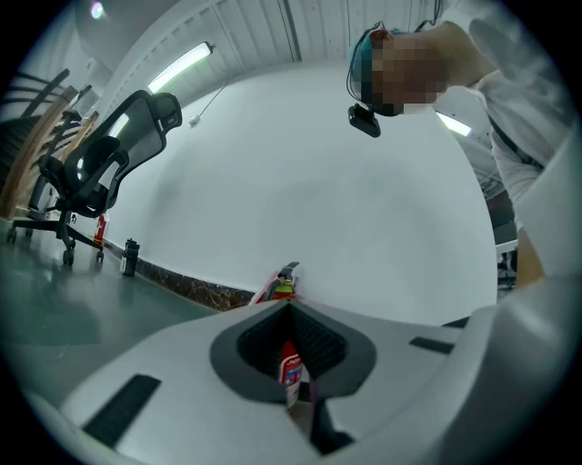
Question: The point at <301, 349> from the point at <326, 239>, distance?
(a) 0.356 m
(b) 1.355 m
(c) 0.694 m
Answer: a

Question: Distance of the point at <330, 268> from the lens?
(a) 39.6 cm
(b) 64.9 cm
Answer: a

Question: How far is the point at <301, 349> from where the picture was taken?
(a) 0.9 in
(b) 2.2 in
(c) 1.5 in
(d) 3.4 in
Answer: d

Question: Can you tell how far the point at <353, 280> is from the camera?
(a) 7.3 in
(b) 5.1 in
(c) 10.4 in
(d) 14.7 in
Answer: d

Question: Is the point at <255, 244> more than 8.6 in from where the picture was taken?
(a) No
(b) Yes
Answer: b

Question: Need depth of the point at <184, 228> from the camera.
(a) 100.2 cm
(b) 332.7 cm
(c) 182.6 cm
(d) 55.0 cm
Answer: d

